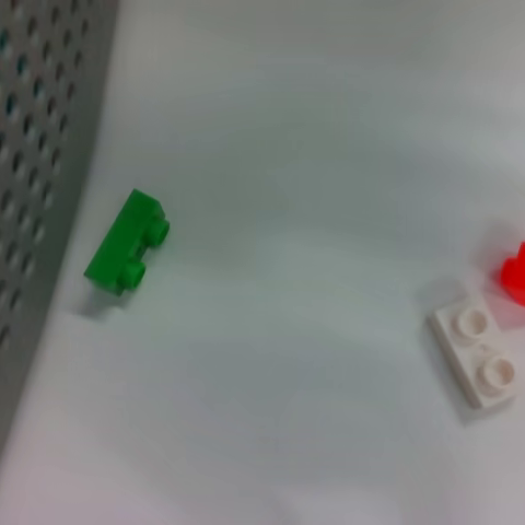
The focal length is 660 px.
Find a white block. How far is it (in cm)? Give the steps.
Pixel: (466, 328)
Edge pixels: (452, 303), (501, 401)
Size in pixels = √((501 − 452)² + (401 − 303)²) = 110 px
Actual size ≈ 3.1 cm
Distance from the camera = focal length × actual size / size in pixels = 660 × 3.1 / 110 = 18.6 cm
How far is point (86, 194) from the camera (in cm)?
22.6
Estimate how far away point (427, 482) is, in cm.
20.0
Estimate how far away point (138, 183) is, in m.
0.226
